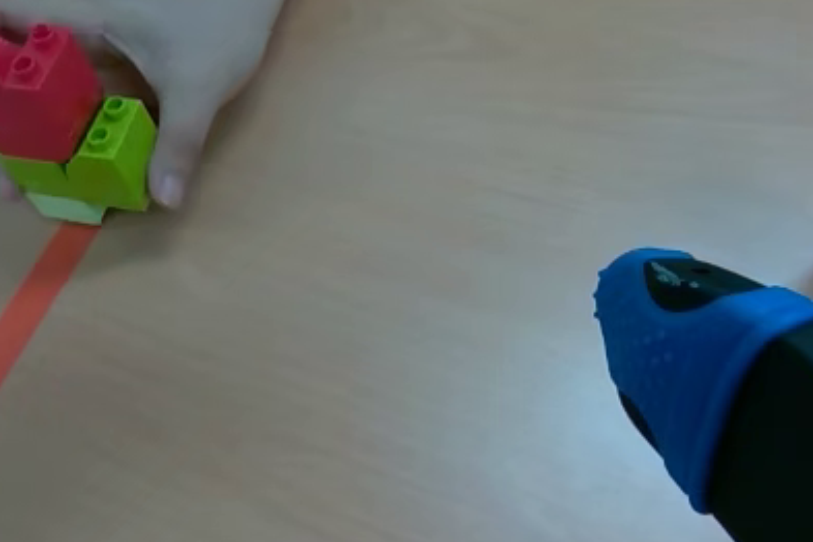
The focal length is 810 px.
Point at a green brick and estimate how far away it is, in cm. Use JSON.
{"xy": [110, 168], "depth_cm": 33.7}
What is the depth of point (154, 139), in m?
0.360
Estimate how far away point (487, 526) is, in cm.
29.6
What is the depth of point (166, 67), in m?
0.352
